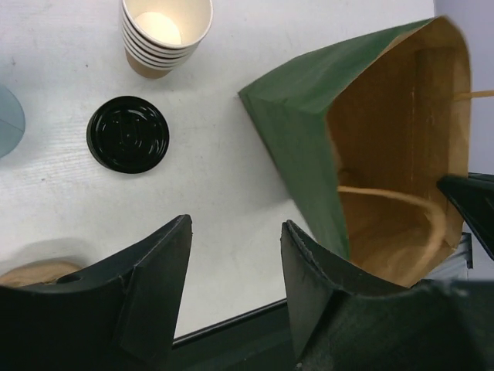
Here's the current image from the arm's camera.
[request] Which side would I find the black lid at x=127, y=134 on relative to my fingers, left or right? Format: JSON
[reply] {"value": "left"}
